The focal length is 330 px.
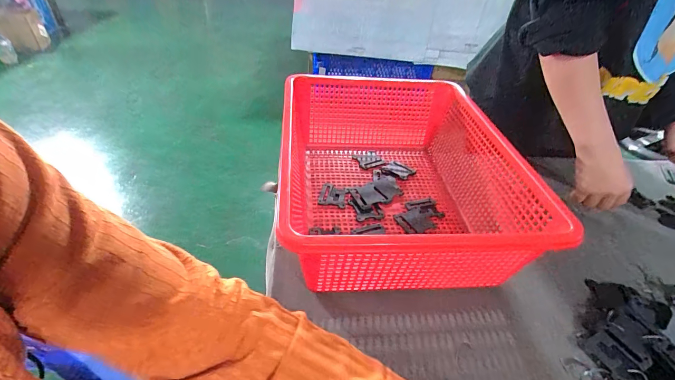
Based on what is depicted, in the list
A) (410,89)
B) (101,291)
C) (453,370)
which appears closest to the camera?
(101,291)

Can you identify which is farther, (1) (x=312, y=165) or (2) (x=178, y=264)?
(1) (x=312, y=165)

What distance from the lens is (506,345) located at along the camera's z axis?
1.201 feet

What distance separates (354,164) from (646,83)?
483 mm

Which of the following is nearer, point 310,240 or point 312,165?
point 310,240

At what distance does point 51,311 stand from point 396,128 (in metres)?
0.581

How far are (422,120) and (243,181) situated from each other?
1241 millimetres

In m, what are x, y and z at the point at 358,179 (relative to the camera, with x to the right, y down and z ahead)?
(0.035, -0.017, 0.558)

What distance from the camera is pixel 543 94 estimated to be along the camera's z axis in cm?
58.2

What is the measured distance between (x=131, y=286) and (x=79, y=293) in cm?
2.5

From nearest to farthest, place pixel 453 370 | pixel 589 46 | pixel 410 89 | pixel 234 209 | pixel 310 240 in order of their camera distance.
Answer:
pixel 310 240
pixel 453 370
pixel 589 46
pixel 410 89
pixel 234 209

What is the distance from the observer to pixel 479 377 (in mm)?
337

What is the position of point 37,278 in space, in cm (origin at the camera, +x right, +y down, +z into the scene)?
(-15.5, 4.6, 17.1)

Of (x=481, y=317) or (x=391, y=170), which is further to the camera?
(x=391, y=170)

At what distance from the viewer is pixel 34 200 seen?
6.95 inches

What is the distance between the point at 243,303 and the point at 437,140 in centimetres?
50.7

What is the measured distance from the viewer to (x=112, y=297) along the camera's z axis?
0.191 metres

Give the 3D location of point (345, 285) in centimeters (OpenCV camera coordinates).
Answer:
(0.9, 10.9, 37.8)

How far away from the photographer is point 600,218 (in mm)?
544

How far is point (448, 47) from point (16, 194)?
2800 mm

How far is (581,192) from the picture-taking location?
52.4 centimetres

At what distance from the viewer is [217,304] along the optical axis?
0.781ft

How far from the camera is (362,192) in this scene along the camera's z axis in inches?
20.57
